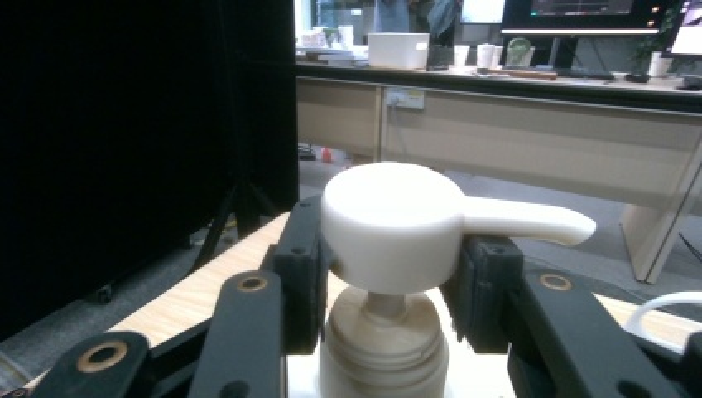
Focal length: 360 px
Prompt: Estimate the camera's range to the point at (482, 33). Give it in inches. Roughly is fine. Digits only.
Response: 156

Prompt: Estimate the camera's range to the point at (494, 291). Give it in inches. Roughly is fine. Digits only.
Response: 3

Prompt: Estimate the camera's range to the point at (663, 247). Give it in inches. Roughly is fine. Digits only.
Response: 55

